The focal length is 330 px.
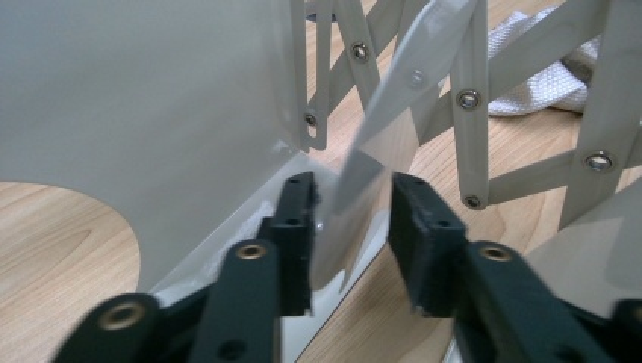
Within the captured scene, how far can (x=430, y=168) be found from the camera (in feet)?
0.75

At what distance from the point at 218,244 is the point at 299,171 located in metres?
0.07

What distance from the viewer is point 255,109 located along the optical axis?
18.6 cm

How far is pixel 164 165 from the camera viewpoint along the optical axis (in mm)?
154

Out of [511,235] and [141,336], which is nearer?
[141,336]

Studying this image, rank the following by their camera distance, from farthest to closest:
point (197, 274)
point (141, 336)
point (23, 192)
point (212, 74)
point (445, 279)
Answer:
point (23, 192) > point (197, 274) > point (212, 74) > point (445, 279) > point (141, 336)

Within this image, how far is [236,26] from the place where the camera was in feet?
0.51

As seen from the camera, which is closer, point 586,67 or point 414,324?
point 414,324

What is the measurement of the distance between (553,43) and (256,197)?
6.59 inches

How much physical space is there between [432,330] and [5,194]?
0.900 ft

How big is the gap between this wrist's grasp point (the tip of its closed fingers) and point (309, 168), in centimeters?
11.4

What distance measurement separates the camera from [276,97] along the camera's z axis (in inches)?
7.67

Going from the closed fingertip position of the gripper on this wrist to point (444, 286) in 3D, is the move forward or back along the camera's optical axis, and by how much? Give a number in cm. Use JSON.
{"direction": "back", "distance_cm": 3.6}

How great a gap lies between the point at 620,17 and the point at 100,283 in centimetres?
24.8

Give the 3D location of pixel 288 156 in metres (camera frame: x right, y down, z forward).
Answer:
(-0.023, -0.018, 0.226)

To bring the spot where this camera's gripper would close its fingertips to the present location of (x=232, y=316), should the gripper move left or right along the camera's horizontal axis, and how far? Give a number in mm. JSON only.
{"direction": "left", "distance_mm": 24}

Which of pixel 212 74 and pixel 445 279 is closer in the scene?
pixel 445 279

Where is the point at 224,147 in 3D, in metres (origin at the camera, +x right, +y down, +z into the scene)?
(-0.053, -0.019, 0.179)

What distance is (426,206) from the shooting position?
84 mm

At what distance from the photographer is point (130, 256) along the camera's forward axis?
189mm

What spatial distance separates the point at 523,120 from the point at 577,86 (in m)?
0.04

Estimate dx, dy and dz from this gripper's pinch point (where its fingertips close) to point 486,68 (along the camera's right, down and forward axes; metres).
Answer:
(0.049, -0.048, 0.003)

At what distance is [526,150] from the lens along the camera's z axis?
0.24m

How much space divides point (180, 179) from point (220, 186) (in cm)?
2.8

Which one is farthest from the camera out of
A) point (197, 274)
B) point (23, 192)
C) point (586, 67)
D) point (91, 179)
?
point (586, 67)

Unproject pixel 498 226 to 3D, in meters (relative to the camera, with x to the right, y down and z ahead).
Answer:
(0.111, 0.028, 0.204)

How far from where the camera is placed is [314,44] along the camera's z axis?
30.4 centimetres
